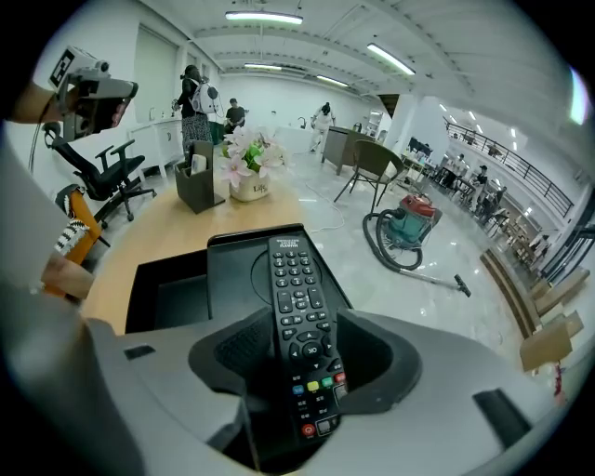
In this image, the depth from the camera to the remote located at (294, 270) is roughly 0.138 m.
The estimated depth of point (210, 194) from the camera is 0.320 m.
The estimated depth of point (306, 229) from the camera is 0.336 m.
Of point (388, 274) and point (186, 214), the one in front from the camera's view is point (186, 214).
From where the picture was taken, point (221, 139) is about 3.305 m away.
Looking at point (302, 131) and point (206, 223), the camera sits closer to point (206, 223).
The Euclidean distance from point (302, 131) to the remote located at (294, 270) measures 3.681 m.
